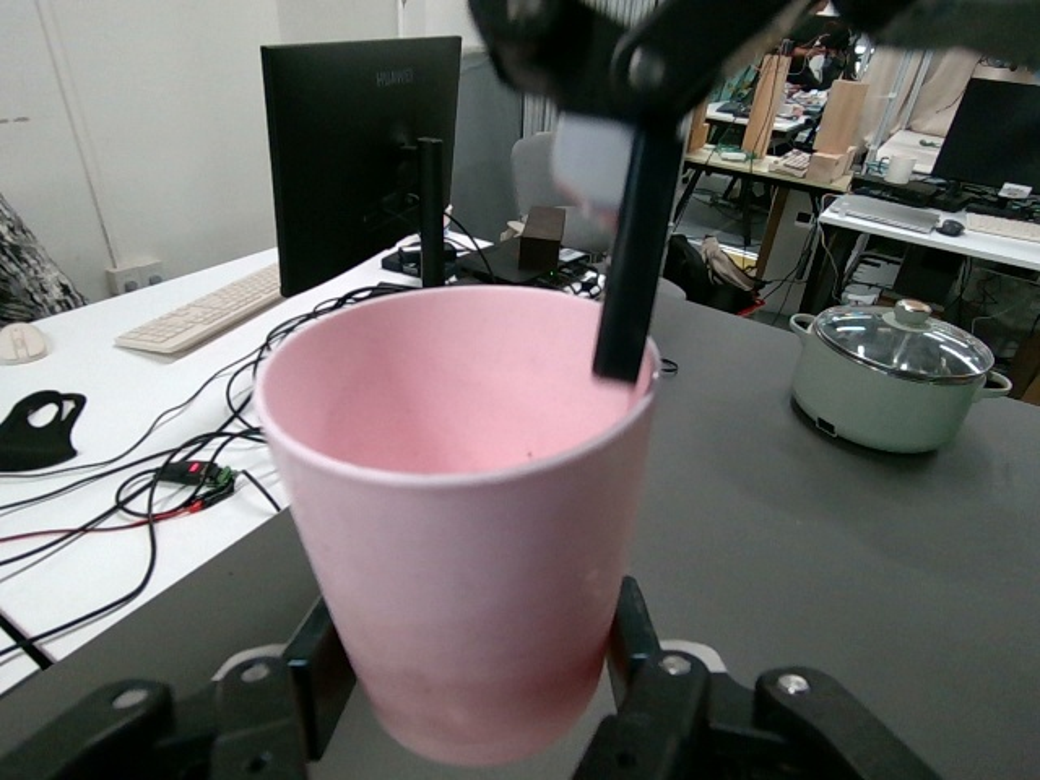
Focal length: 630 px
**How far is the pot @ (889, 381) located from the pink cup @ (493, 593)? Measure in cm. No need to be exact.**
90

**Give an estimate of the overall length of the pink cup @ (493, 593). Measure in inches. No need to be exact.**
4

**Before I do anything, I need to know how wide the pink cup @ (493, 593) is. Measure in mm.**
55

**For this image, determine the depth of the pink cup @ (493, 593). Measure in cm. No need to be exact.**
9

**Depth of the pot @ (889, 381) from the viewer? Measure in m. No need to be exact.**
0.84

